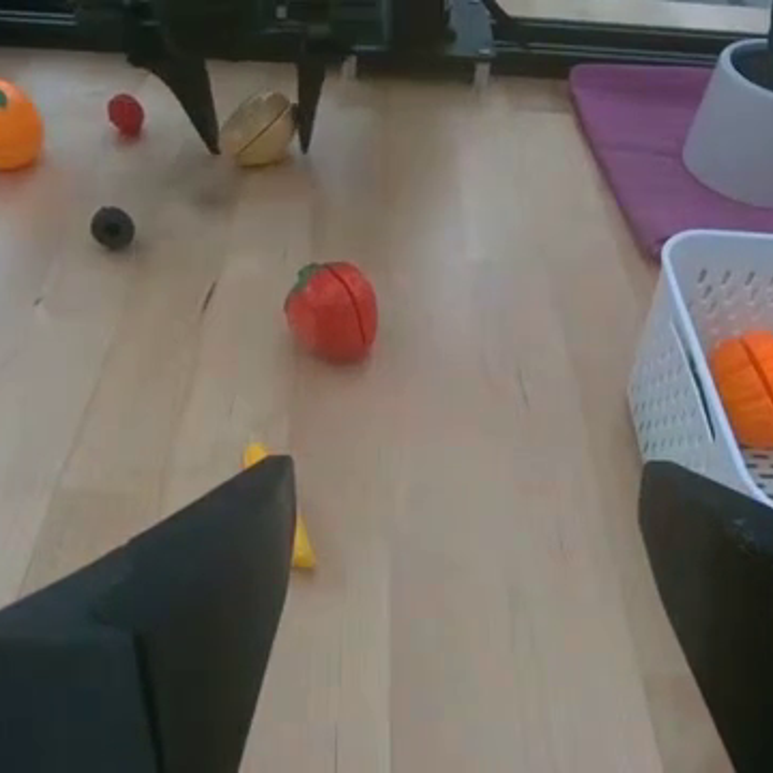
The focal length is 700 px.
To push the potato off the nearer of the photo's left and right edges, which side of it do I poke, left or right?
right
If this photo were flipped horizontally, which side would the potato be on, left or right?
right
